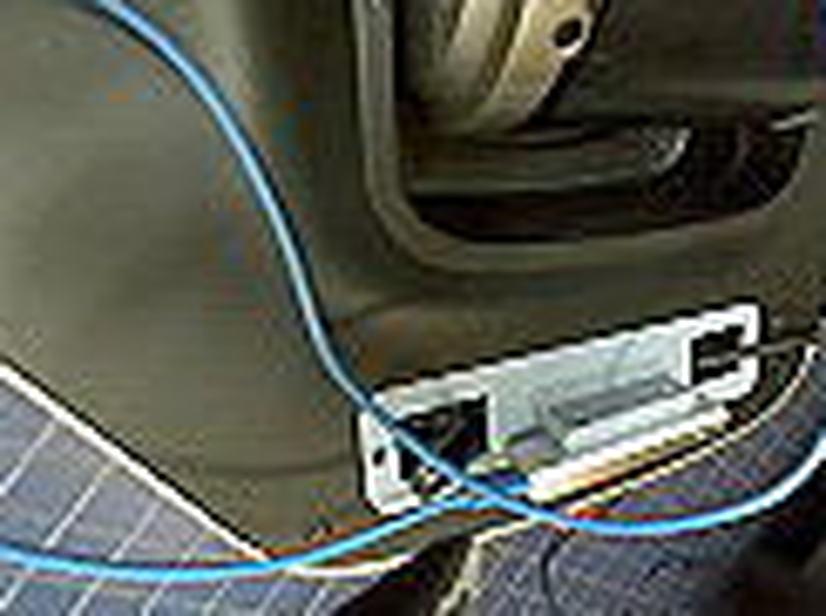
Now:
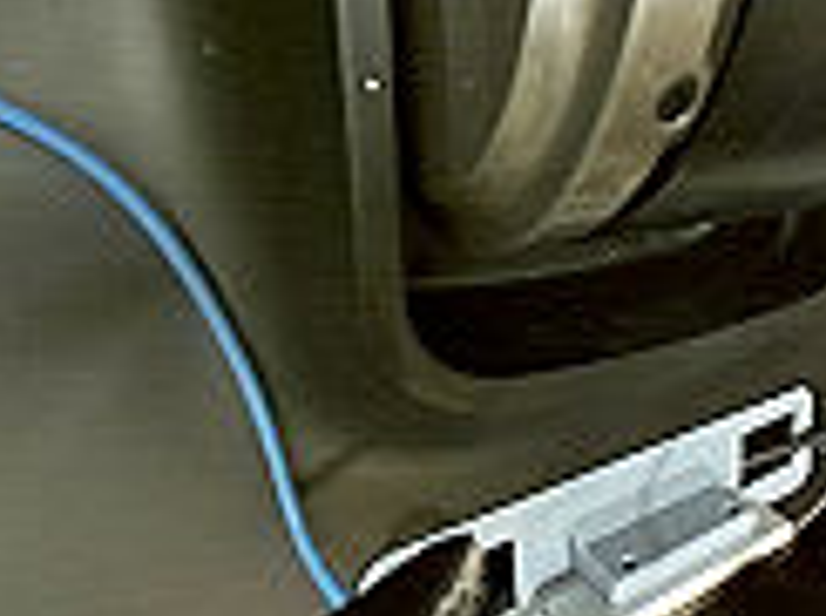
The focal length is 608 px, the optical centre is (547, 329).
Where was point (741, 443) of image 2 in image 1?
[690, 346]
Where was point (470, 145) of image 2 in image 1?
[439, 47]
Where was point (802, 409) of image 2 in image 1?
[749, 322]
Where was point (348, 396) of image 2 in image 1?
[356, 252]
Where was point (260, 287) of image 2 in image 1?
[291, 159]
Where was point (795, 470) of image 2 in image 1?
[742, 377]
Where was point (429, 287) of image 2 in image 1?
[428, 190]
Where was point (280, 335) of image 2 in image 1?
[306, 198]
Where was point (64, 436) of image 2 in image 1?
[149, 258]
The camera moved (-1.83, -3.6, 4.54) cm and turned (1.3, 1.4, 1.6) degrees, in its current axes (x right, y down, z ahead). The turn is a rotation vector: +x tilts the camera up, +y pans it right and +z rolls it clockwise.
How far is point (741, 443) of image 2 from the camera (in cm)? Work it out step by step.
In image 1: (690, 346)
Lens distortion: small
With the camera's turn undone = (690, 346) rotated by (-1.3, -1.4, -1.6) degrees = (675, 356)
Parallax in y = 356 - 443 = -87 px
Pixels from centre = 356 - 329 = 27 px
Depth = (focal length · move down - pixels from centre · move ahead) / parallax = (608 · (-3.6) - 27 · 4.54) / (-87) = (-2188.8 - 122.58) / (-87) = -2311.38 / (-87) = 26.6 cm
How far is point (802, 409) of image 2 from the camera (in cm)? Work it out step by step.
In image 1: (749, 322)
Lens distortion: small
With the camera's turn undone = (749, 322) rotated by (-1.3, -1.4, -1.6) degrees = (733, 330)
Parallax in y = 330 - 409 = -79 px
Pixels from centre = 330 - 329 = 1 px
Depth = (focal length · move down - pixels from centre · move ahead) / parallax = (608 · (-3.6) - 1 · 4.54) / (-79) = (-2188.8 - 4.54) / (-79) = -2193.34 / (-79) = 27.8 cm
